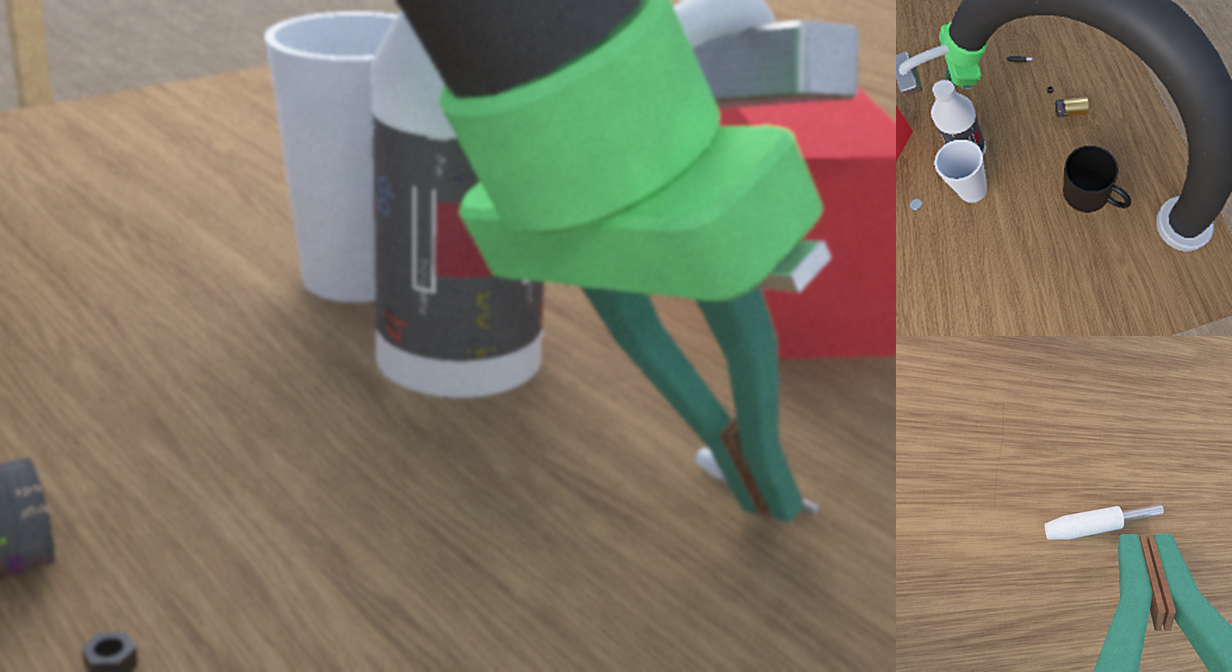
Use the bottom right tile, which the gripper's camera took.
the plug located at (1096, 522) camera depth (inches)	4.5
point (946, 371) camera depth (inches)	4.0
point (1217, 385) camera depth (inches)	4.9
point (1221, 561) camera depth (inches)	5.6
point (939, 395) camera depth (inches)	4.0
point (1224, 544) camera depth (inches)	5.6
